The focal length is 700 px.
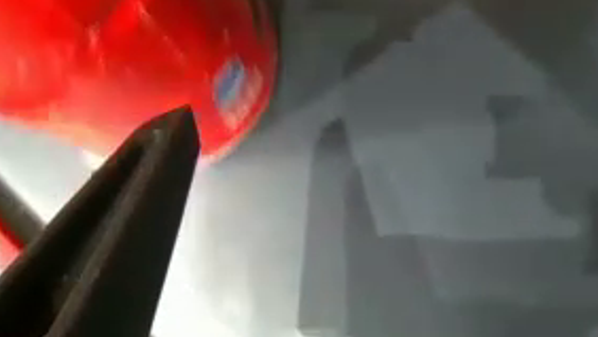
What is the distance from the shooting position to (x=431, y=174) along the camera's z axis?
0.210m

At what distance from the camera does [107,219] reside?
10.0 cm

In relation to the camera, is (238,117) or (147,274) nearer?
(147,274)

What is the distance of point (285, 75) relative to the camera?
0.220m

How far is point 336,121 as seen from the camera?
216 millimetres

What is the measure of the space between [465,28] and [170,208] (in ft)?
0.447

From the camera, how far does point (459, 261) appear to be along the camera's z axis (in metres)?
0.205

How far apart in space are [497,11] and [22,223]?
0.543 ft

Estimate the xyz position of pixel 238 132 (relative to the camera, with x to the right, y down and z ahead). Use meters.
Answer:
(-0.016, -0.011, 0.206)

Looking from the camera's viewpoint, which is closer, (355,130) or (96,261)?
(96,261)

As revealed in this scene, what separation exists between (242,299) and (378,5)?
10.1 centimetres

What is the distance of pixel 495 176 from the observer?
0.209 metres

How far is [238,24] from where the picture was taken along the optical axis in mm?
183

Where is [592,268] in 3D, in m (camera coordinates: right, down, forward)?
(0.090, 0.031, 0.201)

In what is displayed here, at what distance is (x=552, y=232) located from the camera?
0.670 feet

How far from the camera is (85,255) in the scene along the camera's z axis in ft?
0.310

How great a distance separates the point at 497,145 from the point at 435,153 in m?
0.020

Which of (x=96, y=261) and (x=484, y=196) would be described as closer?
(x=96, y=261)

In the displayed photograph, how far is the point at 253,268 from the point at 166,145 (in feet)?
0.336

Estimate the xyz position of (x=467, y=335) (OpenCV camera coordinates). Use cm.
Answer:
(5.0, 5.0, 20.0)

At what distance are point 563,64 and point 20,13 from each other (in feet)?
0.536
